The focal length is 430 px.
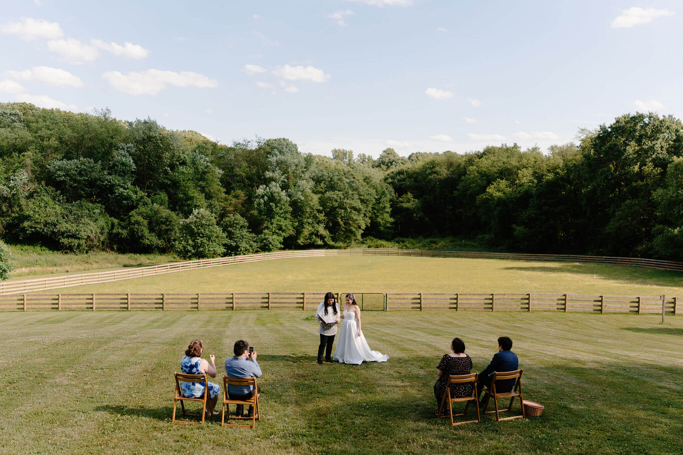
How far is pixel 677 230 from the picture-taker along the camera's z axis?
3666 cm

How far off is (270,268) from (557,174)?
4239 centimetres

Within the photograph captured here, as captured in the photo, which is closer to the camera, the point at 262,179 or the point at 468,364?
the point at 468,364

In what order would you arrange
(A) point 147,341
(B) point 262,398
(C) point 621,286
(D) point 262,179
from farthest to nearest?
(D) point 262,179 → (C) point 621,286 → (A) point 147,341 → (B) point 262,398

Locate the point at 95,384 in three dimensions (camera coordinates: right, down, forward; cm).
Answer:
(-470, 299, 827)

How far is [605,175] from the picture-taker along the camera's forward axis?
1959 inches

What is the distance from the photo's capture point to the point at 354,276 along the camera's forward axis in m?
37.4

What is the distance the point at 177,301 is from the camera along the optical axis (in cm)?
2352

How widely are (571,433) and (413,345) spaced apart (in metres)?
6.41

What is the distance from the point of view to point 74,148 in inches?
2290

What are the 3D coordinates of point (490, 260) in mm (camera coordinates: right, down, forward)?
(19137, 4191, 55562)

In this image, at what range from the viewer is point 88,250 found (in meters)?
52.9

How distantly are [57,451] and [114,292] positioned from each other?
2268cm

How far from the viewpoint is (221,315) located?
843 inches

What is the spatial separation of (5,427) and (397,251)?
60730 millimetres

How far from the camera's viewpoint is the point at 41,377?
8.73 metres

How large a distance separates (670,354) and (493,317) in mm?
9473

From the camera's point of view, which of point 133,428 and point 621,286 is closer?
point 133,428

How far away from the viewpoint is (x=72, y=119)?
59625 mm

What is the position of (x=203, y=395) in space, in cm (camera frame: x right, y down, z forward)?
(-215, 262, 677)

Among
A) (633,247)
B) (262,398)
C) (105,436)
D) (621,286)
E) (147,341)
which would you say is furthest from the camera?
(633,247)

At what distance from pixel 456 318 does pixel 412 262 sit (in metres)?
31.0

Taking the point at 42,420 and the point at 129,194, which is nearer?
the point at 42,420
